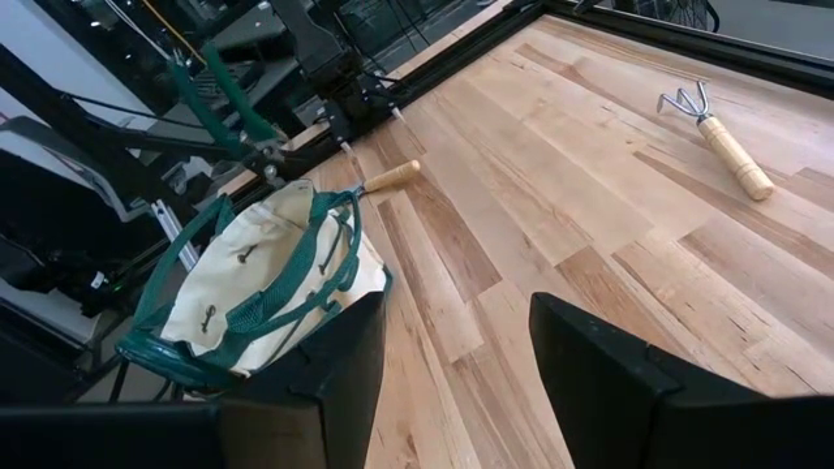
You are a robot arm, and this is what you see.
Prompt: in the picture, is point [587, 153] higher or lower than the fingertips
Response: higher

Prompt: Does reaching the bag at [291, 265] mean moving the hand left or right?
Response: left

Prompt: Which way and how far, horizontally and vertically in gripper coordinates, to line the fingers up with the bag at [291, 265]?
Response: left: 11.3 cm, down: 7.9 cm

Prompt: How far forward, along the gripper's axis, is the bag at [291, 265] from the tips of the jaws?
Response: about 19.7 cm

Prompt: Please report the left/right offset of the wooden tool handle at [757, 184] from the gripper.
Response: right: 25.0 cm

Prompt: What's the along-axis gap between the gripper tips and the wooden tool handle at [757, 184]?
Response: about 22.5 cm

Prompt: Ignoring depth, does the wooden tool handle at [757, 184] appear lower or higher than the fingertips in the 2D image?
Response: higher

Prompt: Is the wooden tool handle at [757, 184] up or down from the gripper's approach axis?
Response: down

